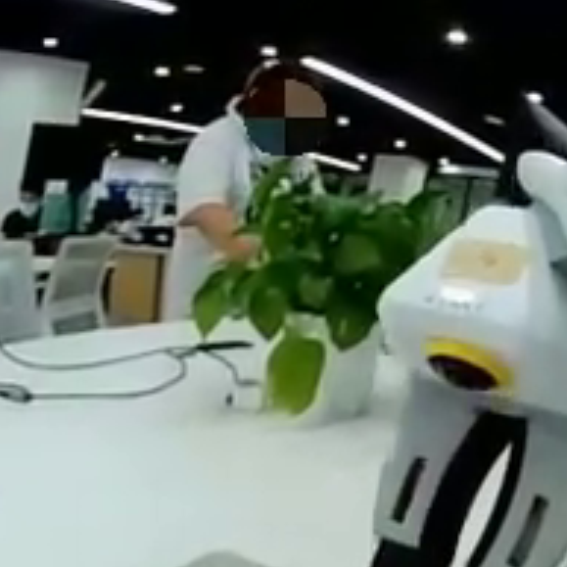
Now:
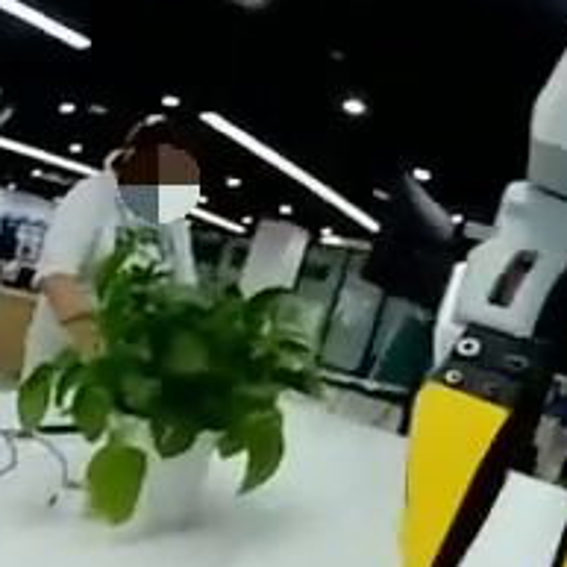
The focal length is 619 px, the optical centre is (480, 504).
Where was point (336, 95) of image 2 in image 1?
[438, 29]
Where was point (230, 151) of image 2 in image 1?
[338, 91]
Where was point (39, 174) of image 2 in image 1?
[142, 138]
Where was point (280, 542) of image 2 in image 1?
hidden
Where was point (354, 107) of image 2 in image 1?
[457, 37]
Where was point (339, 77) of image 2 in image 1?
[438, 12]
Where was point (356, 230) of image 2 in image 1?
[475, 157]
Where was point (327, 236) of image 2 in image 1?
[445, 166]
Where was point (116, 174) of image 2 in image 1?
[241, 115]
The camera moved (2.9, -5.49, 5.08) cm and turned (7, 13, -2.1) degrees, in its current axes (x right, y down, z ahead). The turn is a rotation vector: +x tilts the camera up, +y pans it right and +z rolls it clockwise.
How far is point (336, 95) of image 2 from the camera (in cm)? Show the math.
Same point in image 1: (438, 29)
Lens distortion: too large to triangulate
Depth ≈ 387.5 cm
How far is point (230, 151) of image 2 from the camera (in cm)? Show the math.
Same point in image 1: (338, 91)
Lens distortion: too large to triangulate
Depth ≈ 459.0 cm
